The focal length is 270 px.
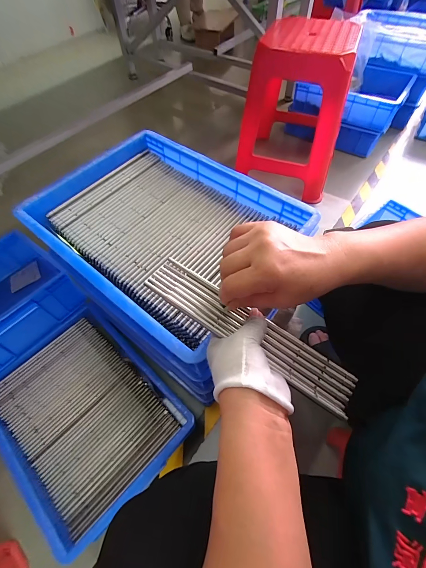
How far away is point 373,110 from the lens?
100.2 cm

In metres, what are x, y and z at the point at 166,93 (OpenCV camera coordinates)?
(-0.232, -0.943, 1.328)

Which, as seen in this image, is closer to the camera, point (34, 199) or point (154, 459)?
point (34, 199)

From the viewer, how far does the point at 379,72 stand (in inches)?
43.69

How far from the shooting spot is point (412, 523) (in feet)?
0.525

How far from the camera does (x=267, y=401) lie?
225 millimetres

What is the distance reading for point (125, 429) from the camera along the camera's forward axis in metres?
0.573

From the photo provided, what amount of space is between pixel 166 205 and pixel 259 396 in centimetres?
38.2

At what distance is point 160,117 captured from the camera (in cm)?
139.1

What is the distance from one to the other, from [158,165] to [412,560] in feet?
2.005

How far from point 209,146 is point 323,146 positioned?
570 millimetres

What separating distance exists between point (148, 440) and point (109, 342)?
9.55 inches

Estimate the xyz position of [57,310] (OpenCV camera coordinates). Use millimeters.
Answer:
(-373, 64, 646)

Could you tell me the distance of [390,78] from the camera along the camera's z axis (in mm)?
1114

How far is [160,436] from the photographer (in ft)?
1.818

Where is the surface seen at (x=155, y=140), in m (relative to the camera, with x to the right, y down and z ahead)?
(-0.116, -0.289, 0.542)

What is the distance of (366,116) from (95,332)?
122.1cm

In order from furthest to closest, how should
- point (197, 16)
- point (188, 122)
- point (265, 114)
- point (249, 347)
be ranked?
point (197, 16)
point (188, 122)
point (265, 114)
point (249, 347)

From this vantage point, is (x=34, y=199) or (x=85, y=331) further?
(x=85, y=331)

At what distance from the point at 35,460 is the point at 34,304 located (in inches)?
12.50

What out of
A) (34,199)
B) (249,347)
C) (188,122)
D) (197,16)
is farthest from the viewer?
(197,16)

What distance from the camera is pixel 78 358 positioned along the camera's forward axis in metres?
0.635

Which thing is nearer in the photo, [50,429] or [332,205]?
[50,429]
